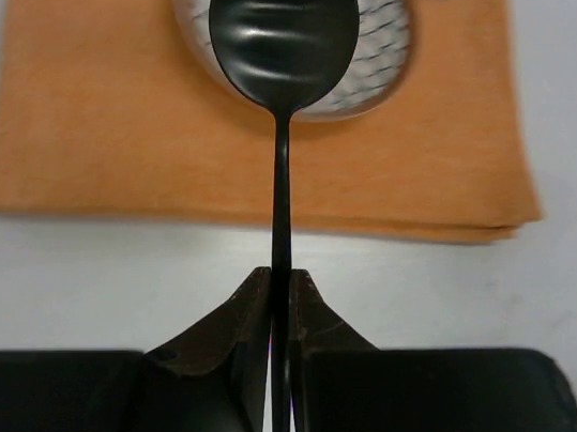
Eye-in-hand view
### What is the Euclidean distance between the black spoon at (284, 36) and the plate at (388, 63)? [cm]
25.4 cm or so.

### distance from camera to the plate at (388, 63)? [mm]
Approximately 364 mm.

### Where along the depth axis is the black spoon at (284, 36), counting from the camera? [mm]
I'd estimate 138 mm.

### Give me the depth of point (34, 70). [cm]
Somewhere near 30.2 cm.

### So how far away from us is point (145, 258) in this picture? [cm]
It's about 31.3 cm away.

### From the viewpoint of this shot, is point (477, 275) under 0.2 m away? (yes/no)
No

